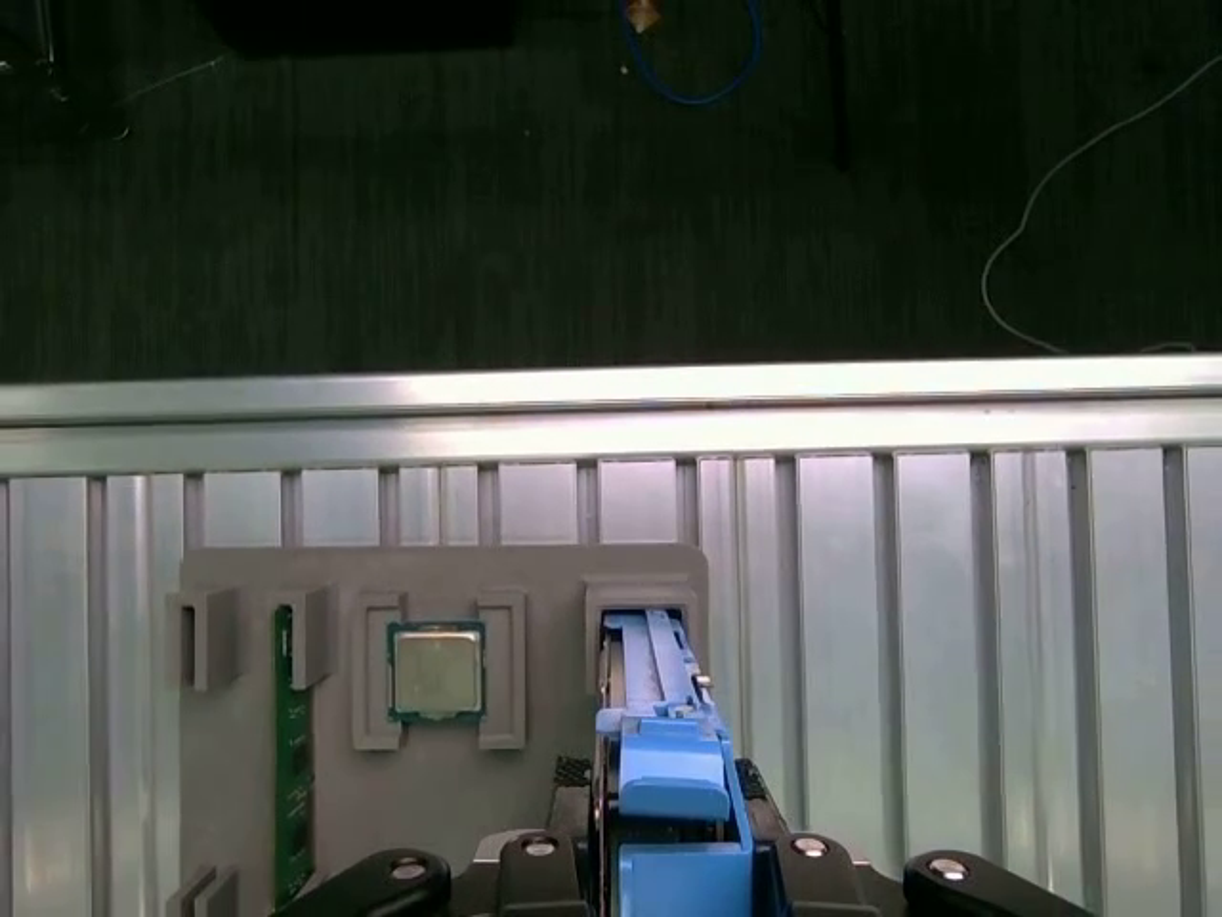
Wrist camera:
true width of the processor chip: 0.033 m
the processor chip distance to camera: 0.279 m
